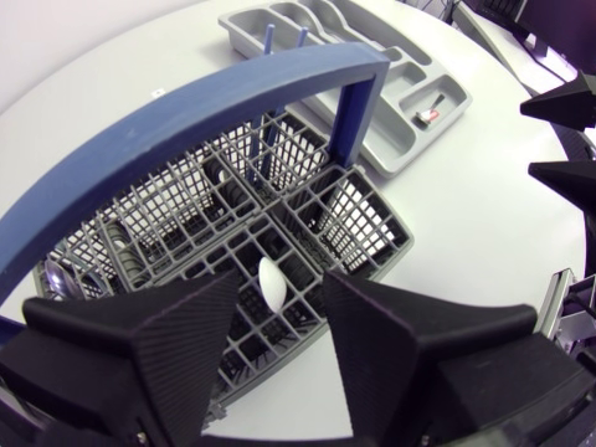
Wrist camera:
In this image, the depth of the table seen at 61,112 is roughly 0.31 m.
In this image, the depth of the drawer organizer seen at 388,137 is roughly 0.35 m.
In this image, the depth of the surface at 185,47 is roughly 0.39 m.
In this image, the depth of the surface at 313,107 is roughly 0.33 m.
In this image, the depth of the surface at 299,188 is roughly 0.17 m.
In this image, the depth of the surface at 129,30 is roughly 0.40 m.
